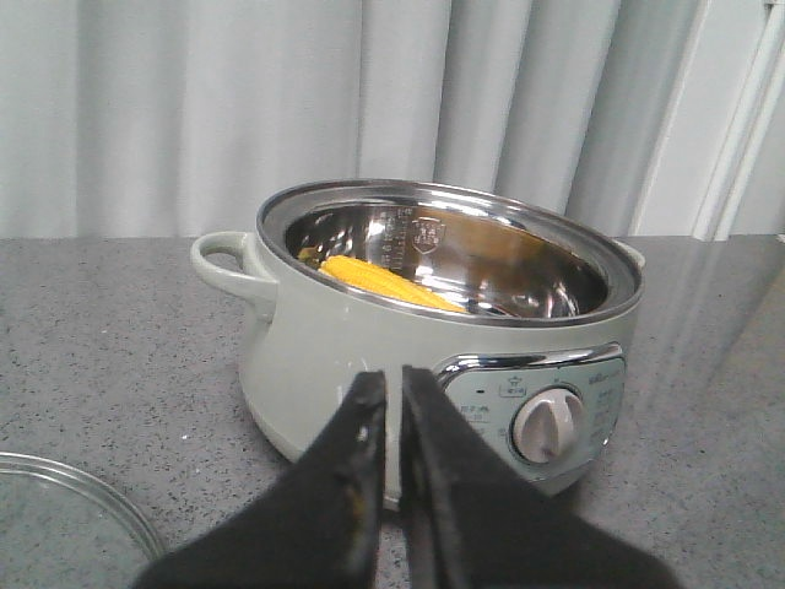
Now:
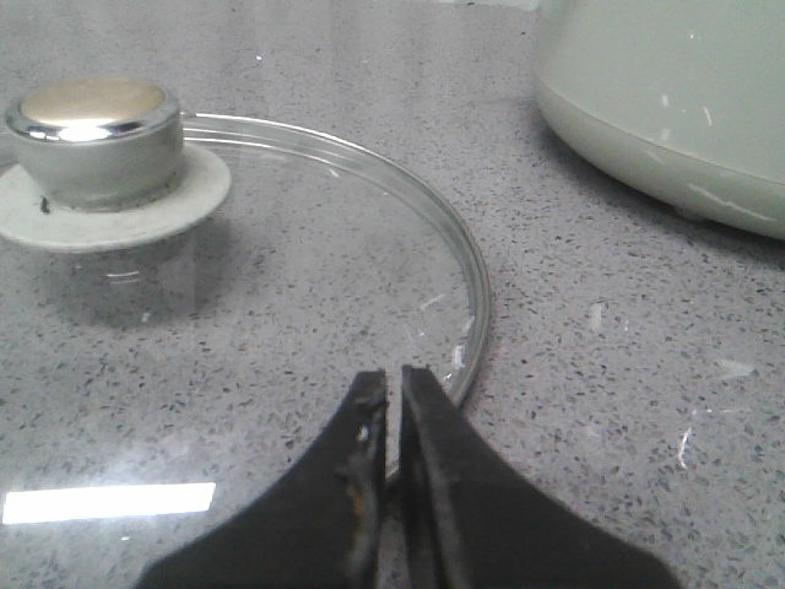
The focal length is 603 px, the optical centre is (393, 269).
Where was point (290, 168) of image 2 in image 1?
[11, 499]
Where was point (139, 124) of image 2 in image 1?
out of view
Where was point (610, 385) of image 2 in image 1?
out of view
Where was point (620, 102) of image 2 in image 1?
[288, 425]
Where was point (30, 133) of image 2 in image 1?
out of view
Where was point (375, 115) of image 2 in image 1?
[106, 408]
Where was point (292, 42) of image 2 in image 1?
[30, 313]
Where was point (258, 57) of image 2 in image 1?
out of view
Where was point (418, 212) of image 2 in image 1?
[132, 533]
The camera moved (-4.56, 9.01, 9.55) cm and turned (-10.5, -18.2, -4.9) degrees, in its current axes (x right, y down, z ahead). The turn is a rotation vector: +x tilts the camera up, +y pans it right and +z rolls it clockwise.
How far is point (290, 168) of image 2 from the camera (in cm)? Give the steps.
Same point in image 1: (11, 499)
Lens distortion: small
Without the rotation = (11, 499) rotated by (10.5, 18.2, 4.9) degrees = (241, 338)
Parallax in y = 338 - 168 = 170 px
Pixels from centre = 338 - 269 = 69 px
Depth = (focal length × move down - pixels from centre × move ahead) / parallax = (603 × 9.01 - 69 × 9.55) / 170 = (5433.03 - 658.95) / 170 = 4774.08 / 170 = 28.1 cm
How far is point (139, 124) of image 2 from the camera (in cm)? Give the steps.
Same point in image 1: out of view, so can't triangulate
Depth by eye ≈ 17.8 cm
